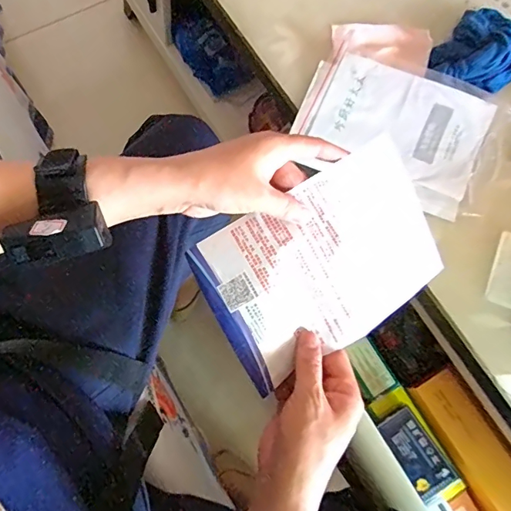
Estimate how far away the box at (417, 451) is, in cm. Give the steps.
Edge pixels: (382, 394), (451, 501)
True size ≈ 16.1 cm
Size in pixels = √((451 − 382)² + (501 − 394)²) = 127 px
Focal length ≈ 440 px
Depth = focal length × true size / size in pixels = 440 × 16.1 / 127 = 55.8 cm
